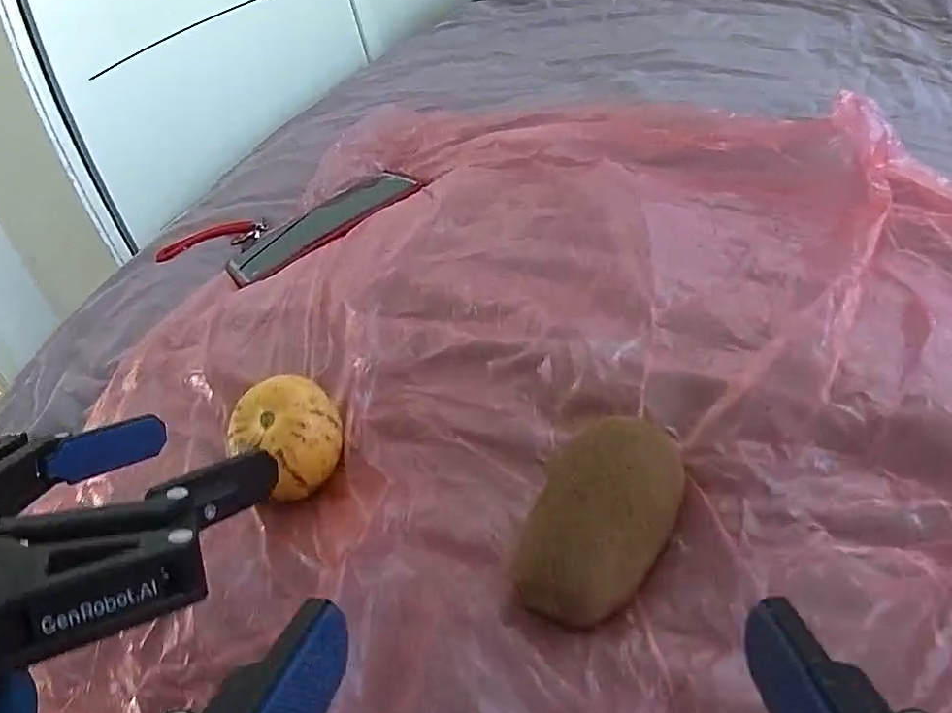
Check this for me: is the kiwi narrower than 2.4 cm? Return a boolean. false
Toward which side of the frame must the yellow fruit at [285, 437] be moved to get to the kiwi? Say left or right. right
